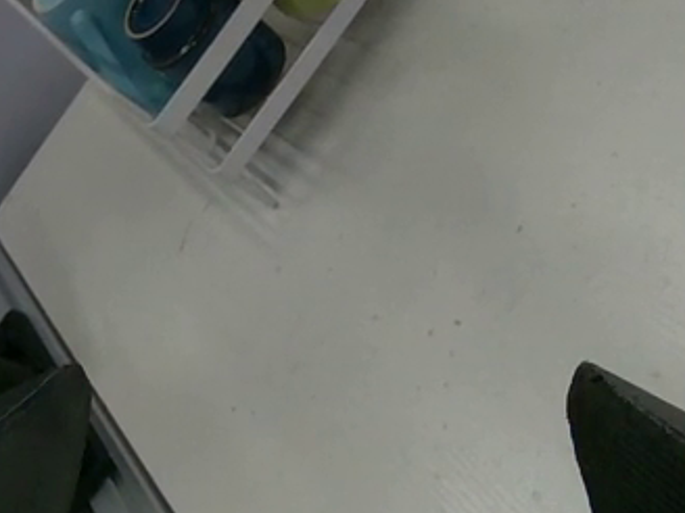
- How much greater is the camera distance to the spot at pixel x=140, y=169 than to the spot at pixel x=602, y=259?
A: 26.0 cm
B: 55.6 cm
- A: 26.0 cm
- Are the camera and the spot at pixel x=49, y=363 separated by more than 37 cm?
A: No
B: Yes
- B: Yes
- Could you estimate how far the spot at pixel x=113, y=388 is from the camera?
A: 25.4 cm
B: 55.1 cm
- B: 55.1 cm
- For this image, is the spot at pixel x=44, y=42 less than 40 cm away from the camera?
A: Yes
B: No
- B: No
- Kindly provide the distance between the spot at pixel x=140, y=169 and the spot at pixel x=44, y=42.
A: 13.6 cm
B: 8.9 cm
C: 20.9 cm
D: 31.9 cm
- C: 20.9 cm
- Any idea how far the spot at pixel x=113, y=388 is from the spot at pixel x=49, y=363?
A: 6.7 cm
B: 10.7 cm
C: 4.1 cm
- A: 6.7 cm
